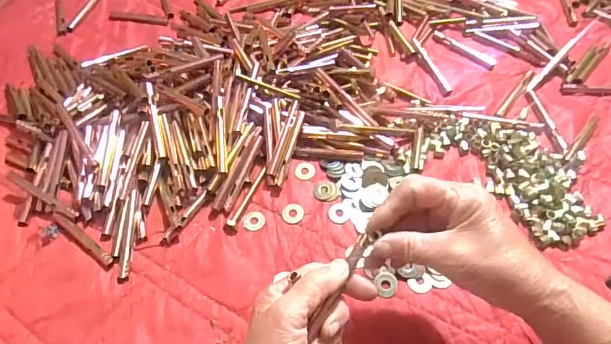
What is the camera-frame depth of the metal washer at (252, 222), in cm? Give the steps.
Edge pixels: (242, 221), (265, 221)
Physical span across the line of sight ≈ 2.3 cm
Span in pixels = 265 - 242 = 23 px
Focal length ≈ 450 px
Depth = focal length · physical span / span in pixels = 450 · 2.3 / 23 = 45.0 cm
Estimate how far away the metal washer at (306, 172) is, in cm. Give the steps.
Edge pixels: (294, 171), (316, 171)
Physical span across the line of sight ≈ 2.4 cm
Span in pixels = 316 - 294 = 22 px
Depth = focal length · physical span / span in pixels = 450 · 2.4 / 22 = 49.1 cm
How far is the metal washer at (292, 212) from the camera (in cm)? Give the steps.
Edge pixels: (281, 214), (304, 214)
Physical span across the line of sight ≈ 2.4 cm
Span in pixels = 304 - 281 = 23 px
Depth = focal length · physical span / span in pixels = 450 · 2.4 / 23 = 47.0 cm
